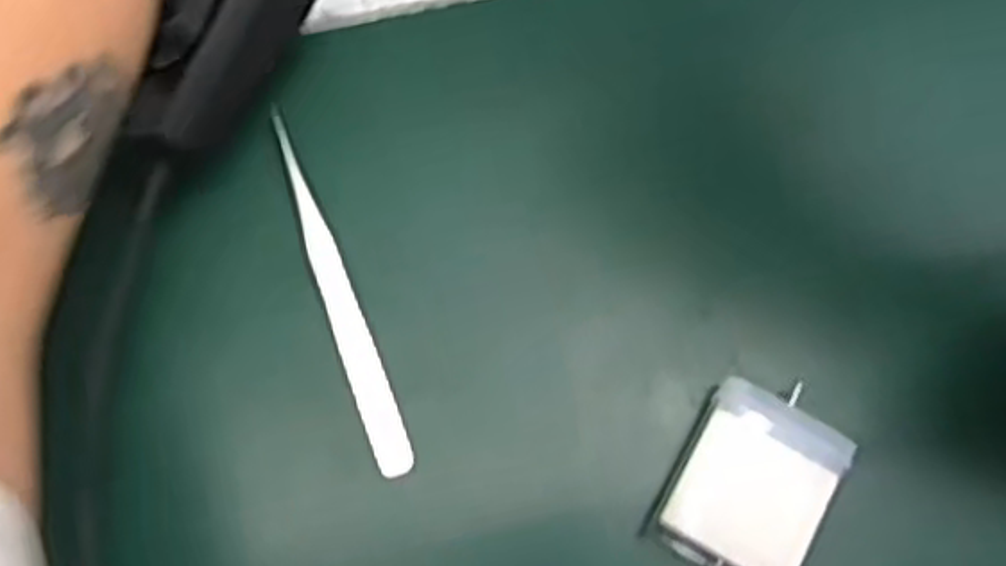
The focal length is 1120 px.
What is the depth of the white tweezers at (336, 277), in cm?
34.4
